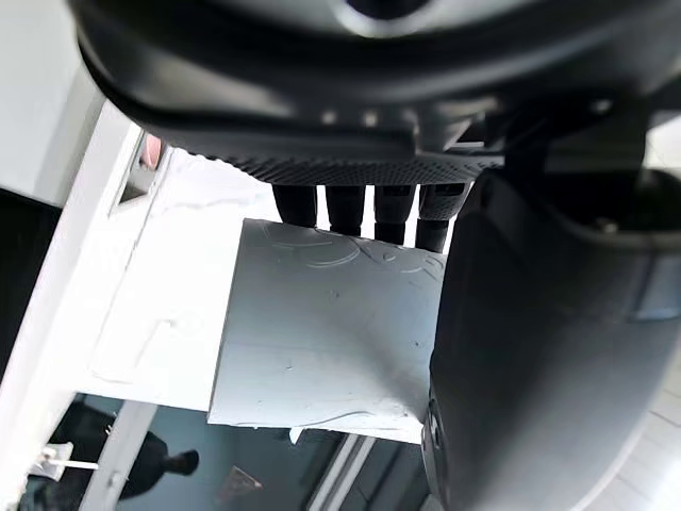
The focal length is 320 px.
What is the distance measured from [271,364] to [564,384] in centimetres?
7.7

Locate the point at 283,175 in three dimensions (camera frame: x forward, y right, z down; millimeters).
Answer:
(83, -18, -25)

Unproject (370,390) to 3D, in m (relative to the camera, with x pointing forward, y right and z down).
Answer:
(0.104, 0.006, 0.039)

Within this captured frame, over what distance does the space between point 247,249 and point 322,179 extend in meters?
0.034

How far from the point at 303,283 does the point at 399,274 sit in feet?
0.111

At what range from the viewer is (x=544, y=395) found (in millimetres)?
54

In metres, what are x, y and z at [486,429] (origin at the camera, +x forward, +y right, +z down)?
(0.063, 0.027, 0.031)

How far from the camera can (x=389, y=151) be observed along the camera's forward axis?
0.060 m

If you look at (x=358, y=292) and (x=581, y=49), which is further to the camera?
(x=358, y=292)

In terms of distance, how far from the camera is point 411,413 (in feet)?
0.333

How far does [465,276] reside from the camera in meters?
0.063

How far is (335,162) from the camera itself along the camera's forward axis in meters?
0.071

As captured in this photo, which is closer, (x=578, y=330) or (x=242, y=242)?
(x=578, y=330)

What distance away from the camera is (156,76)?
5.0cm

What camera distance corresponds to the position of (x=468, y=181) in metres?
0.080

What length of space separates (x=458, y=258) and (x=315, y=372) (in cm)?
6.1

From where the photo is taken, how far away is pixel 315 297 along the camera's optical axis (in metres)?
0.104

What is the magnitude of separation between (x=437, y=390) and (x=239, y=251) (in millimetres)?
69

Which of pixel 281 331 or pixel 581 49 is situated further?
pixel 281 331

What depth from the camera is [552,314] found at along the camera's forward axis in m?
0.049
